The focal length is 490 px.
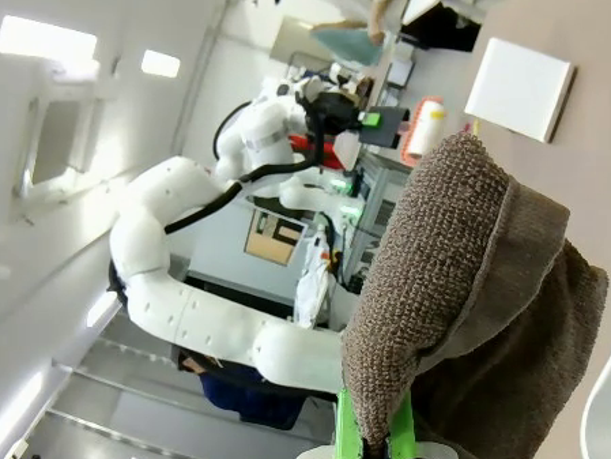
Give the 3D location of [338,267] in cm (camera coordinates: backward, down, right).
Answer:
(-241.8, 18.5, 15.8)

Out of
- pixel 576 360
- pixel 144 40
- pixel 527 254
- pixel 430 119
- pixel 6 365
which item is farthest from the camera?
pixel 144 40

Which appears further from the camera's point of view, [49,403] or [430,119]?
[49,403]

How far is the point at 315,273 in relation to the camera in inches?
101.13

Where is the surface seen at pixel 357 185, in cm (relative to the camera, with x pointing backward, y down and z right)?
(-259.7, -23.0, 26.8)

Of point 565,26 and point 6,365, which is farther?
point 6,365

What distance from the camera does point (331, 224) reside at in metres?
2.472

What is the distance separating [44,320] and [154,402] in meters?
1.187

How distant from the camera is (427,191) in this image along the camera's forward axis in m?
0.110

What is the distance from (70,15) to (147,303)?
2275 millimetres

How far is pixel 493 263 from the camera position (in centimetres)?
10.7

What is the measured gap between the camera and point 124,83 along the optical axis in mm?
3524

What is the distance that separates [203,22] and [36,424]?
13.180 feet

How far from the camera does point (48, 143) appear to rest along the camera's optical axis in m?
2.673

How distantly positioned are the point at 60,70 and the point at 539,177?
274.3 centimetres

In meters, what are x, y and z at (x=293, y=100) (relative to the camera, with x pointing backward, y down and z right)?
(-1.064, -0.282, -0.030)

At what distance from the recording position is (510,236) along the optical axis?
4.21 inches

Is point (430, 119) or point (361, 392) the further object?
point (430, 119)

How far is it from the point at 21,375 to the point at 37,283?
62.2 cm

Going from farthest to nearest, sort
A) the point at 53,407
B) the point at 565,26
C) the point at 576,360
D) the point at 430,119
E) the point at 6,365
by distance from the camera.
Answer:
the point at 53,407 > the point at 6,365 > the point at 430,119 > the point at 565,26 > the point at 576,360

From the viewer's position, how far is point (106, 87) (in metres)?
3.242

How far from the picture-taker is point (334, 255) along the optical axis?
242.4cm

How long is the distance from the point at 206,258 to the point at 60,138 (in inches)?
109.55
